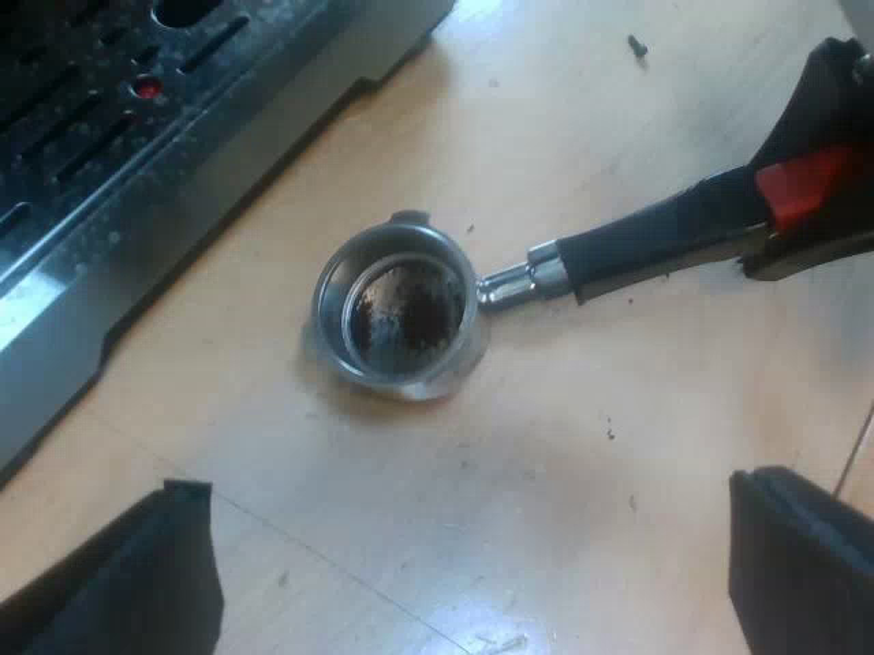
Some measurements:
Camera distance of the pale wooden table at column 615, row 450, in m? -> 0.311 meters
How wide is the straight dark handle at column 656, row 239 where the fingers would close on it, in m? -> 0.024 meters
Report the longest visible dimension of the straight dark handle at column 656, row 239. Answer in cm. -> 6.9 centimeters
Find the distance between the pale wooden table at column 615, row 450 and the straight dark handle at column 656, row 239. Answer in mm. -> 81 millimeters
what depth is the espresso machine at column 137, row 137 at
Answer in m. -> 0.288 meters
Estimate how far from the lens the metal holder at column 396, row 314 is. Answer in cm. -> 31.6 centimeters
